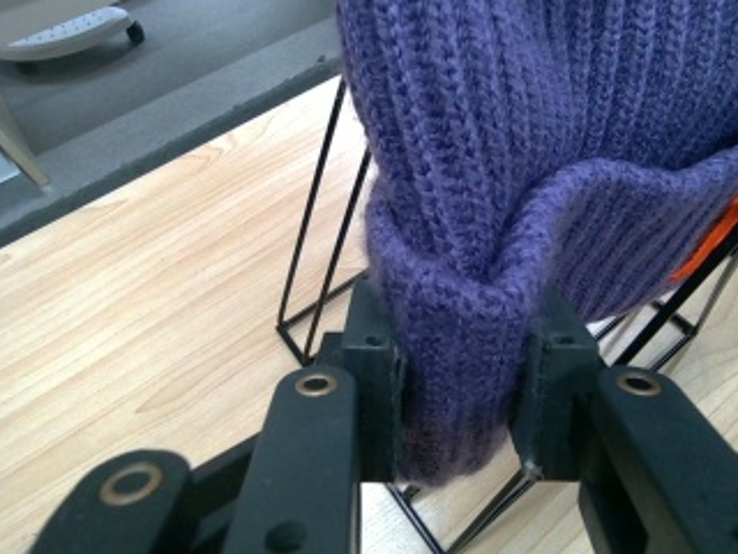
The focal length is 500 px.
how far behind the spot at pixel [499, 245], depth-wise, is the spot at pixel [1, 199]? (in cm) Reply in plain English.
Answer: Depth-wise, the spot at pixel [1, 199] exceeds the spot at pixel [499, 245] by 115.2 cm.
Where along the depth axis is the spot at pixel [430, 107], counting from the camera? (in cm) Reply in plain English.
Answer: The spot at pixel [430, 107] has a depth from the camera of 6.7 cm.
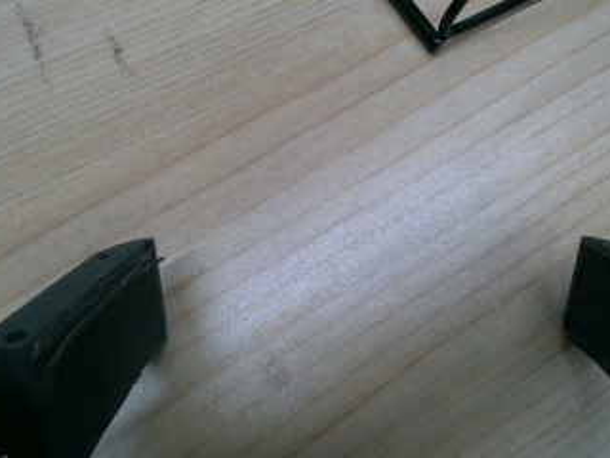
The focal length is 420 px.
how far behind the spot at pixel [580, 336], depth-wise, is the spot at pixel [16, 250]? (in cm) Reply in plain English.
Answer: Depth-wise, the spot at pixel [16, 250] exceeds the spot at pixel [580, 336] by 2.6 cm.
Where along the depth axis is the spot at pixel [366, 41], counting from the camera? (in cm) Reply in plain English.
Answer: The spot at pixel [366, 41] has a depth from the camera of 12.2 cm.
